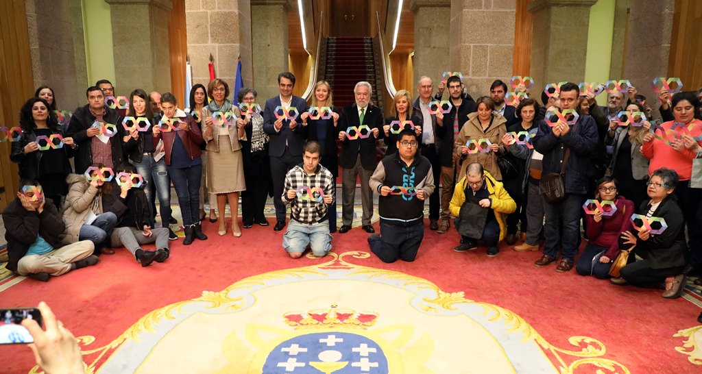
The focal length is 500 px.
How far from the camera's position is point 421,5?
31.6 ft

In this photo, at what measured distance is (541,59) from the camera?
31.2ft

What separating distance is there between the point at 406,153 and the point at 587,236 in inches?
67.4

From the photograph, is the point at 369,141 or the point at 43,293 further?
the point at 369,141

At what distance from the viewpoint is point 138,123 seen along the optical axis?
15.6ft

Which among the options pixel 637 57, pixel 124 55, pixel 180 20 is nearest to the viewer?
pixel 637 57

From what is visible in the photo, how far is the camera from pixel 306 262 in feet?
14.7

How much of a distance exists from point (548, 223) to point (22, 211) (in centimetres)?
438

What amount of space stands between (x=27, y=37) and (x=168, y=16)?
164 inches

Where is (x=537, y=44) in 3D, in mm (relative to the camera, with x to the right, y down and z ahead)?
(3565, -2728, 9633)

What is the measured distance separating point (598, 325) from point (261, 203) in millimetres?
3617

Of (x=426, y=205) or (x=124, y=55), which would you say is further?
(x=124, y=55)

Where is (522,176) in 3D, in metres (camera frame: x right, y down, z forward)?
(1.67, -0.10, 4.90)

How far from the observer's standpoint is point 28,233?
4023 mm

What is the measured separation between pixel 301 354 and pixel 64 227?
2.66m

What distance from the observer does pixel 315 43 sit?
15.1 m

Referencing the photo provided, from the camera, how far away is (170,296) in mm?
3693

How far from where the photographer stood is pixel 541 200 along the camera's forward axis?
4.55m

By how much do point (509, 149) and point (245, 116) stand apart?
262cm

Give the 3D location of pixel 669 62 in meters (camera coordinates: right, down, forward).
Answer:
(3.61, -1.41, 5.72)

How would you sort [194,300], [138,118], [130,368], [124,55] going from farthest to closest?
[124,55]
[138,118]
[194,300]
[130,368]

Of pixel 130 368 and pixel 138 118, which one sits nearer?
pixel 130 368

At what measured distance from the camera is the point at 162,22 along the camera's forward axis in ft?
30.8
